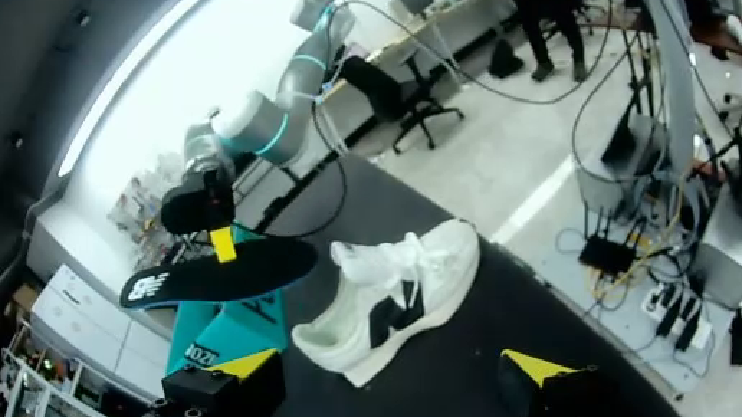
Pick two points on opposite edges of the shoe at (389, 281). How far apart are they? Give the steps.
True size ≈ 28.3 cm
Endpoints: (302, 350), (467, 222)
Apparent size = sqrt((467 - 302)^2 + (350 - 222)^2) = 209 px
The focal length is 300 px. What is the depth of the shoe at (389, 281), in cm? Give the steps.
Distance = focal length * true size / apparent size = 300 * 28.3 / 209 = 40.6 cm
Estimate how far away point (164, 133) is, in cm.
241.9
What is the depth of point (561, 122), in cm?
162.5
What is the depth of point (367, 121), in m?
3.329
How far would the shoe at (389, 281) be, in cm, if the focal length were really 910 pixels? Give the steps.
Distance = focal length * true size / apparent size = 910 * 28.3 / 209 = 123.2 cm
